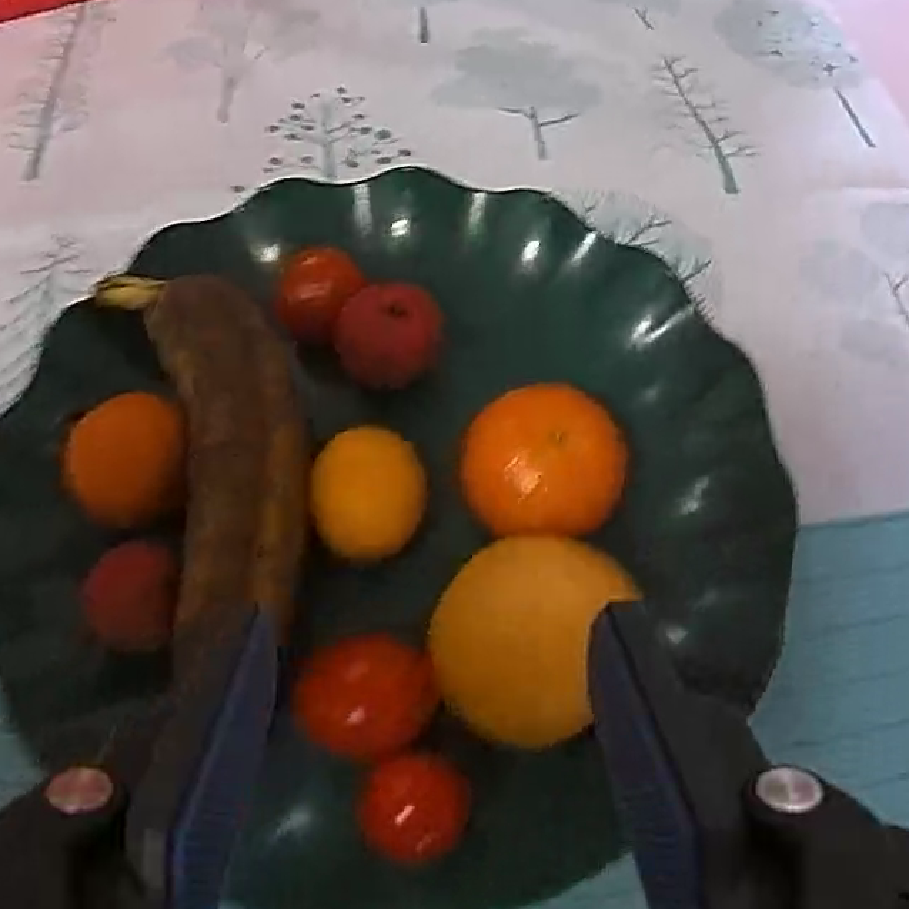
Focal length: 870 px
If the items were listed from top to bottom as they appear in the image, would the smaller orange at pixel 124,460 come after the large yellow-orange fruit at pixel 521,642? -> no
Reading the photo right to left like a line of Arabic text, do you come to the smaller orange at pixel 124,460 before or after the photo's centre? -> after
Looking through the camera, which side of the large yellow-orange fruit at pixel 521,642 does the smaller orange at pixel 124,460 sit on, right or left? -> left
